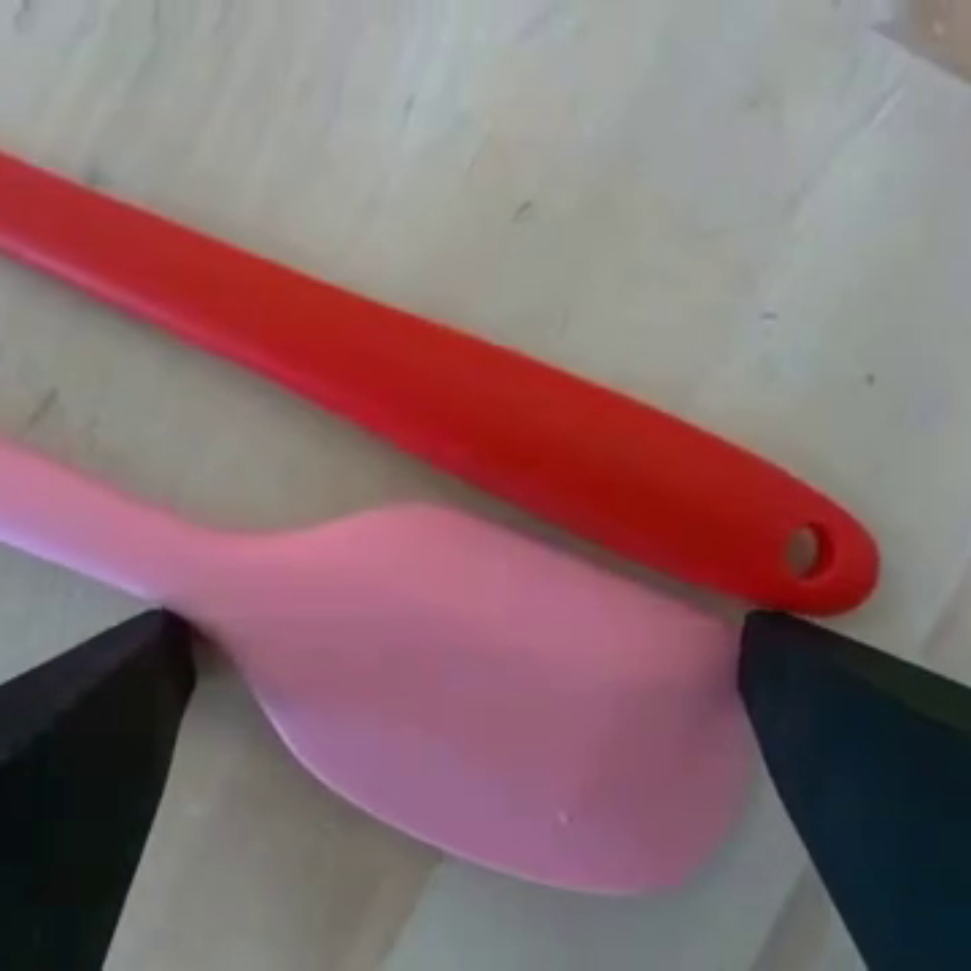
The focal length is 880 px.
1. For a straight-on approach to the red spoon at (322,351), what lateral and vertical repositioning does the gripper need first in inches?
It needs 0.6 in to the left and 1.5 in up.
2. Could you estimate how far the pink spatula at (489,686) is from the fingertips of the gripper in inches?
0.7 in from the fingertips.
3. Estimate the distance between the camera and the red spoon at (322,351). In inches, please.
I'd estimate 3.5 in.
